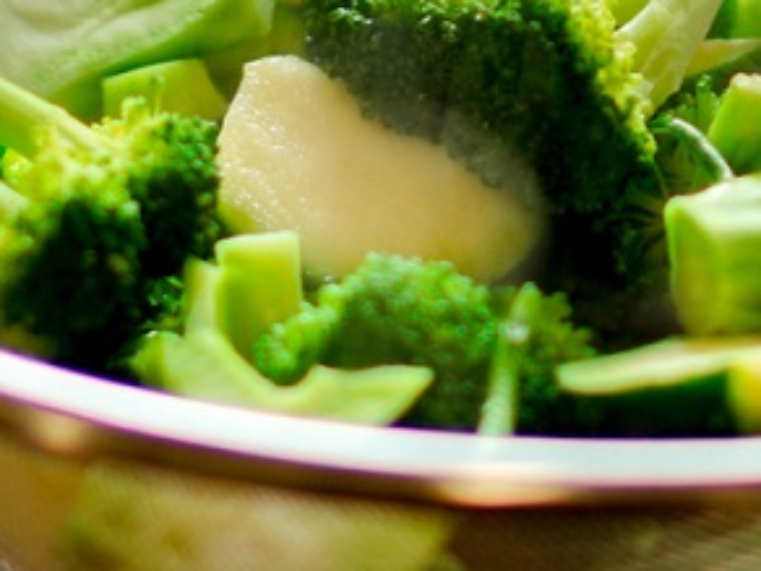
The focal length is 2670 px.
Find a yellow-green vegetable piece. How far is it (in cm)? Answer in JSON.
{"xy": [355, 181], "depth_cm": 29.1}
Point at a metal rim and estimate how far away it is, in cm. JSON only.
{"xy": [577, 462], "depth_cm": 22.3}
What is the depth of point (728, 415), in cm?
26.0
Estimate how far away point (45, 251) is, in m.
0.273
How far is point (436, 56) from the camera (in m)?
0.292
